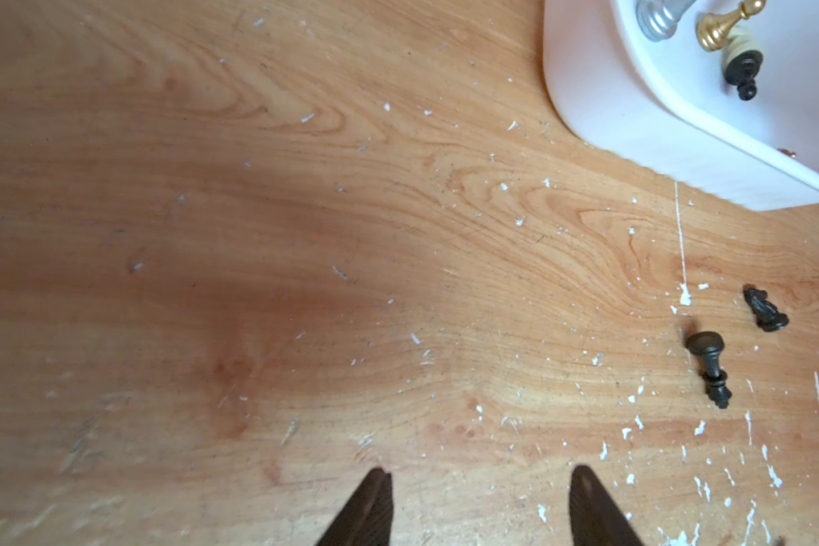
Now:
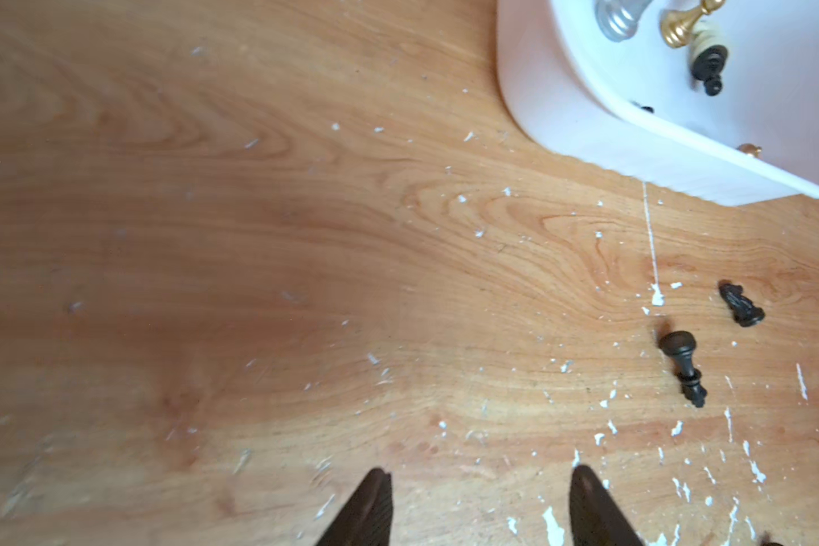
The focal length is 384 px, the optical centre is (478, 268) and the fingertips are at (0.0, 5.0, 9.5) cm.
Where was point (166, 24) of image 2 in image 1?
out of view
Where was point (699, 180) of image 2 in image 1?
[731, 182]
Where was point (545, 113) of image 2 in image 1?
[589, 106]
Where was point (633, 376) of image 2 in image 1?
[660, 373]
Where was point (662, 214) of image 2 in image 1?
[692, 215]
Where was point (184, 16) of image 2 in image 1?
out of view
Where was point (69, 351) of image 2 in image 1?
[130, 312]
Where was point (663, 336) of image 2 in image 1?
[690, 336]
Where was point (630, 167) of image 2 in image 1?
[666, 165]
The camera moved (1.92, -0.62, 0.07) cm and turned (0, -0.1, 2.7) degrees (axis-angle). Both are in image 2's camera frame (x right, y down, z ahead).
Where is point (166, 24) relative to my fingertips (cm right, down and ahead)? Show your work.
In image 1: out of view, so can't triangulate
Depth by eye ~ 14.2 cm
Right of the camera ~ -11.6 cm
Down from the camera ~ -8.5 cm
From the fingertips = (right, down, depth) - fingertips = (-11.6, -8.5, 14.2) - (0.0, 5.0, 9.5) = (-11.6, -13.5, 4.7) cm
Would closing now pinch that exact spot? no
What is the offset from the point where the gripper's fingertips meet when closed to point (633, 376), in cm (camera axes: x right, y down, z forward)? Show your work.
In image 1: (660, 373)
Lens distortion: small
Without the rotation = (660, 373) rotated by (0, 0.1, -2.7) degrees = (666, 364)
Disparity in x = 666 - 633 = 33 px
Pixels from centre = 666 - 478 = 188 px
Depth = (focal length * move right - pixels from centre * move ahead) / disparity = (384 * 1.92 - 188 * 0.07) / 33 = (737.28 - 13.16) / 33 = 724.12 / 33 = 21.9 cm
Right of the camera ~ 8.8 cm
Down from the camera ~ 5.8 cm
From the fingertips = (right, down, depth) - fingertips = (8.8, 5.8, 21.9) - (0.0, 5.0, 9.5) = (8.8, 0.8, 12.4) cm
Would closing now pinch that exact spot? no
